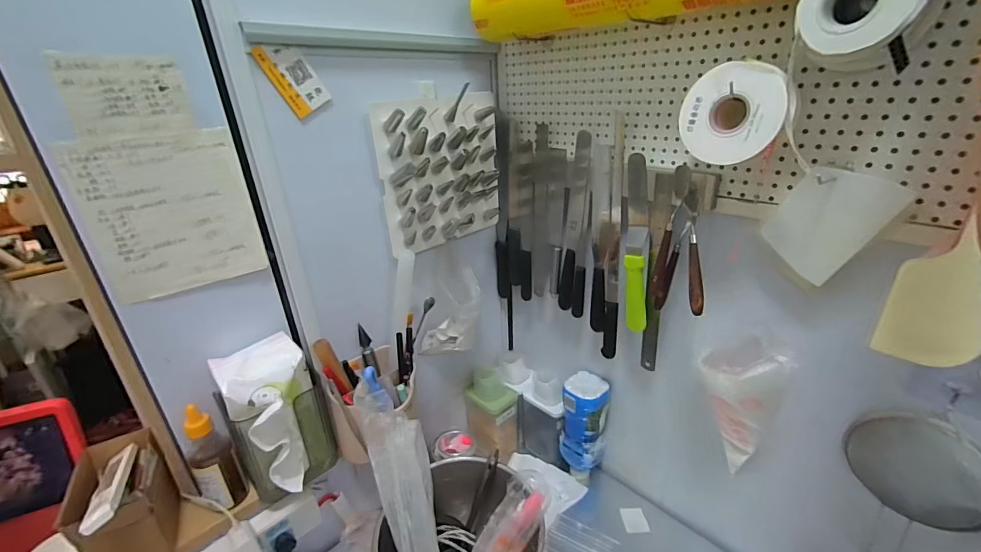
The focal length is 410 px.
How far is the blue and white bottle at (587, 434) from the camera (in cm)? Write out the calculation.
Endpoints: (588, 371), (580, 481)
Physical size ≈ 22.5 cm
Size in the image = √((588 - 580)² + (481 - 371)²) = 110 px
Distance from the camera = focal length × physical size / size in the image = 410 × 22.5 / 110 = 83.9 cm
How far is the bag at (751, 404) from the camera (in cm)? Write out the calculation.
Endpoints: (706, 349), (741, 467)
Physical size ≈ 17.3 cm
Size in the image = √((741 - 706)² + (467 - 349)²) = 123 px
Distance from the camera = focal length × physical size / size in the image = 410 × 17.3 / 123 = 57.7 cm
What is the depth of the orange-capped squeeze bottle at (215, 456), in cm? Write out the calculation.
Endpoints: (190, 404), (232, 508)
Physical size ≈ 16.5 cm
Size in the image = √((232 - 190)² + (508 - 404)²) = 112 px
Distance from the camera = focal length × physical size / size in the image = 410 × 16.5 / 112 = 60.4 cm
